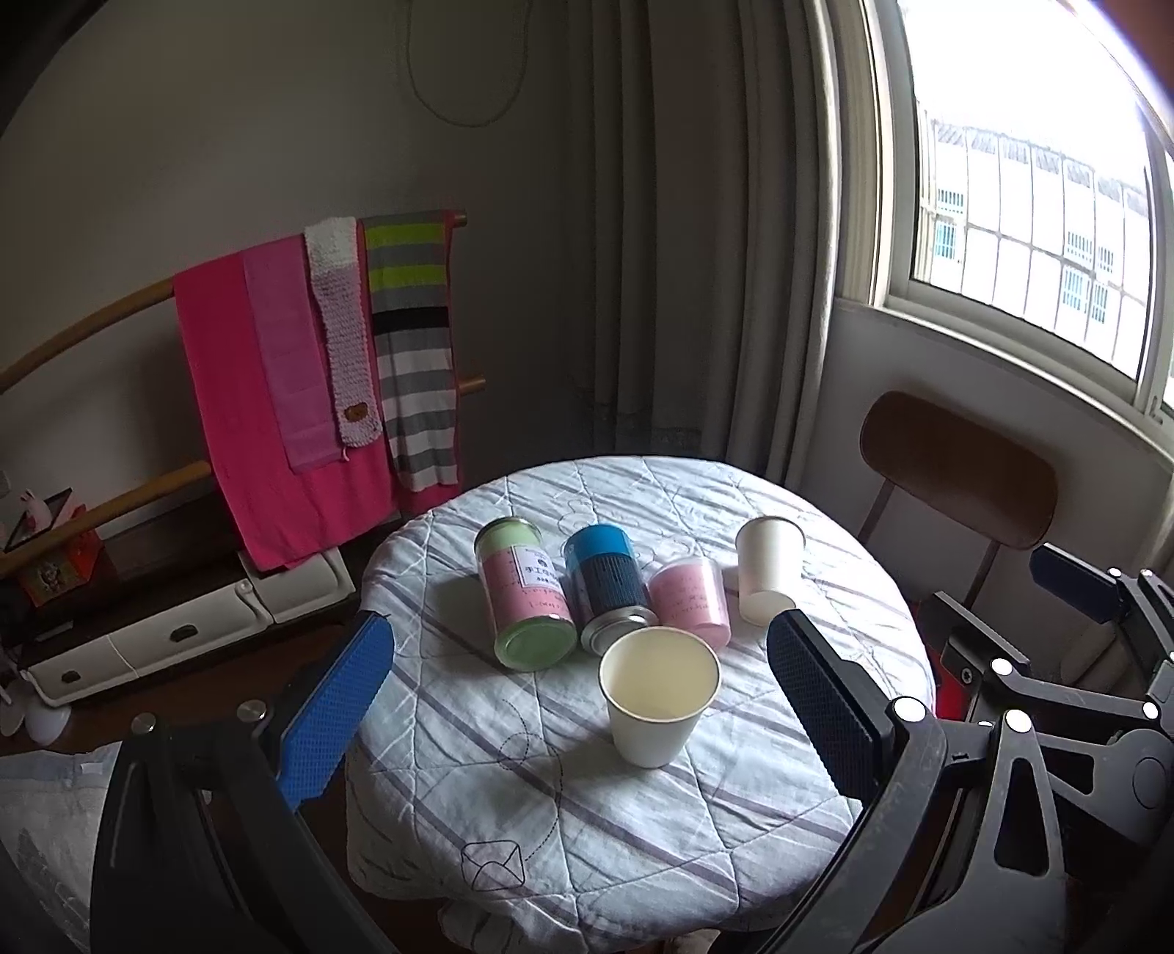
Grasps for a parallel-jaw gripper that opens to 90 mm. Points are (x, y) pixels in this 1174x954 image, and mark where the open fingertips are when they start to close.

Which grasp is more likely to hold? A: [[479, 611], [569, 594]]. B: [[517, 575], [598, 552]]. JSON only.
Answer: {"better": "A", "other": "finger_hits_object"}

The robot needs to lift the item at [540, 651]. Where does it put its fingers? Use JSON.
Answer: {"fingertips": [[473, 597], [566, 578]]}

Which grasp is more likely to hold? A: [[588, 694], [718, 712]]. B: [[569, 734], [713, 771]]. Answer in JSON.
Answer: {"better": "A", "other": "slips"}

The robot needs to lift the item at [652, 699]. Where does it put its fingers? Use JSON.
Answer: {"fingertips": [[588, 693], [718, 717]]}

